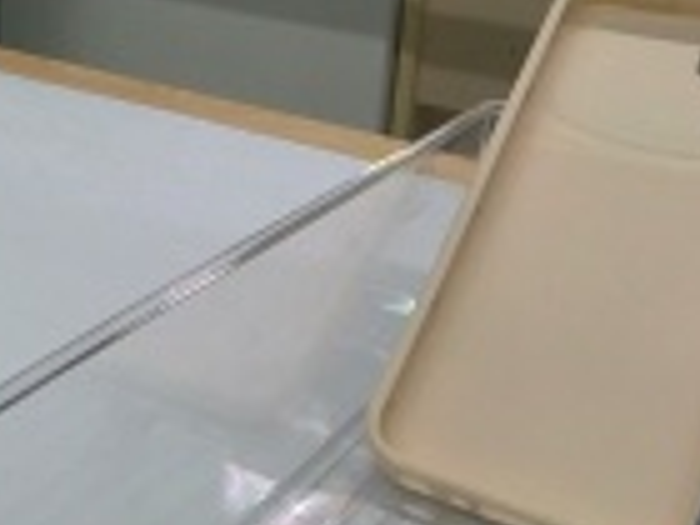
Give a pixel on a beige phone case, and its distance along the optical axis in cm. column 617, row 267, 28.8cm
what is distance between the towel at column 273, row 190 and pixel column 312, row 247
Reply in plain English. I don't see any towel in this image.
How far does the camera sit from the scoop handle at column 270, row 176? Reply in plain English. I can't find the scoop handle in this picture.
